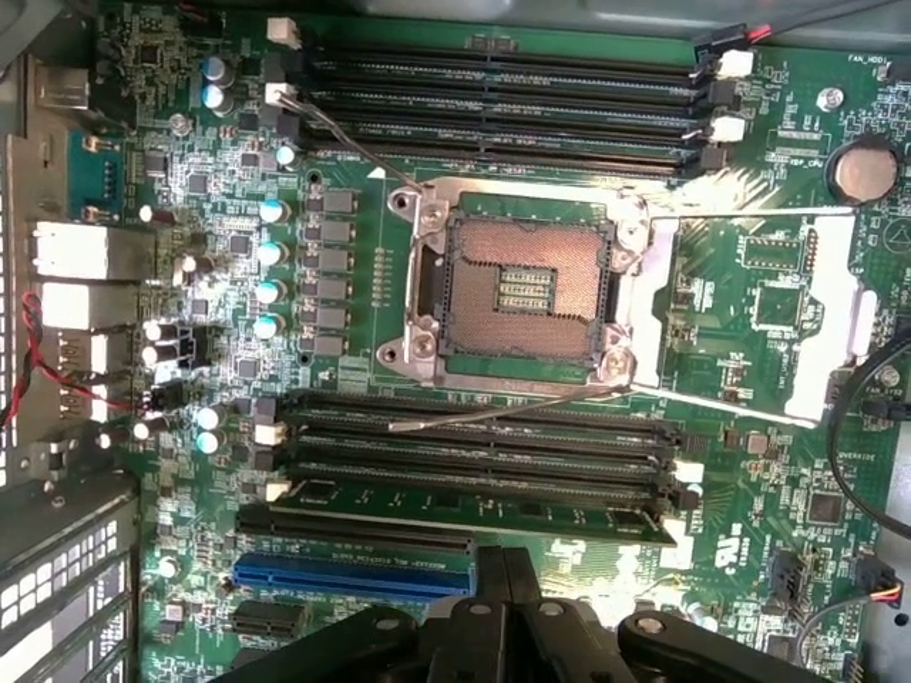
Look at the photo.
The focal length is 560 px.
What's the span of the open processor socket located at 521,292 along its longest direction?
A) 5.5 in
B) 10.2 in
A)

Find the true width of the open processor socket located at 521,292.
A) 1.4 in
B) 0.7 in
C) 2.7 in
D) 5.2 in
C)

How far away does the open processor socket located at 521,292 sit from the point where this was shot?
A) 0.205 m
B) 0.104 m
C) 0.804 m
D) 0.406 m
A)

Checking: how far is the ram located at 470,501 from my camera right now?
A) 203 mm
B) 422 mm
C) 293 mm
A)

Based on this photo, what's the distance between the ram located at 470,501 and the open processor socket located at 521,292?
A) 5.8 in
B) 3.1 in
B)

